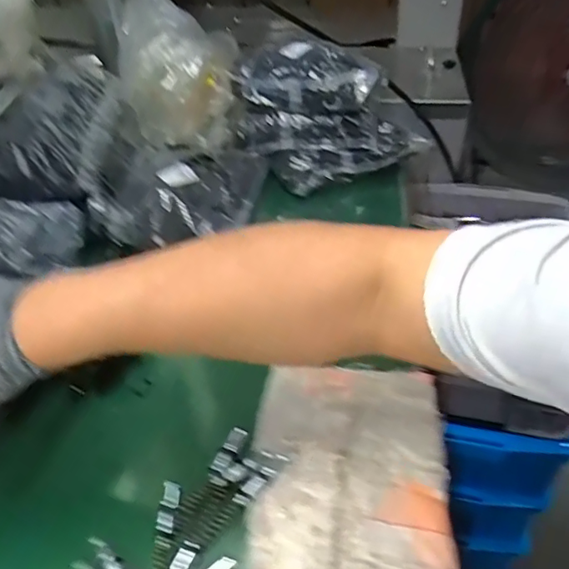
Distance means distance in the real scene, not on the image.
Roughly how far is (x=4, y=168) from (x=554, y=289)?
1.814 ft

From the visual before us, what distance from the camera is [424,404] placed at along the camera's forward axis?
464 millimetres

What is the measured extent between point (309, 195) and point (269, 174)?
0.074 metres

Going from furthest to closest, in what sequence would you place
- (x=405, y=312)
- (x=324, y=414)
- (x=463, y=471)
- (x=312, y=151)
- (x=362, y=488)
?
(x=463, y=471), (x=312, y=151), (x=324, y=414), (x=362, y=488), (x=405, y=312)

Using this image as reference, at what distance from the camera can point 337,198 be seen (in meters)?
0.753

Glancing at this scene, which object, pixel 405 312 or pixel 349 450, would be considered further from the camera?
pixel 349 450

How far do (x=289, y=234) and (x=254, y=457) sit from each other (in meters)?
0.197

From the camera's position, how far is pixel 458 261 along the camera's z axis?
29.4 centimetres

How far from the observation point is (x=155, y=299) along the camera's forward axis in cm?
33.3

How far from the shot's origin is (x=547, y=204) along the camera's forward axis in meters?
0.963

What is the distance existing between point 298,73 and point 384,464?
516 mm

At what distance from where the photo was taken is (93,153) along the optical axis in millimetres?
632

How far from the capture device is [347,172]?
74.6cm

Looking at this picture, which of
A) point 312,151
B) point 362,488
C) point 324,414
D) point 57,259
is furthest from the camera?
point 312,151

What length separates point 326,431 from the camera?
0.449 meters

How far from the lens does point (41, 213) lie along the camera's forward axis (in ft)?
1.912

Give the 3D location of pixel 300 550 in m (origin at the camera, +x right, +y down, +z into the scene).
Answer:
(0.011, 0.186, 0.383)

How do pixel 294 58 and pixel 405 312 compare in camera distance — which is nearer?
pixel 405 312

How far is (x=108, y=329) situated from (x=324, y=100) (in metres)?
0.486

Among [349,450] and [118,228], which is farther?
[118,228]

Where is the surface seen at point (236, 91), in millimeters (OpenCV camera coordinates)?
(-65, -262, 743)

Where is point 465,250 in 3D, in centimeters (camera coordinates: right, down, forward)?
(9.8, -1.8, 29.6)

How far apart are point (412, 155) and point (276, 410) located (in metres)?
0.428
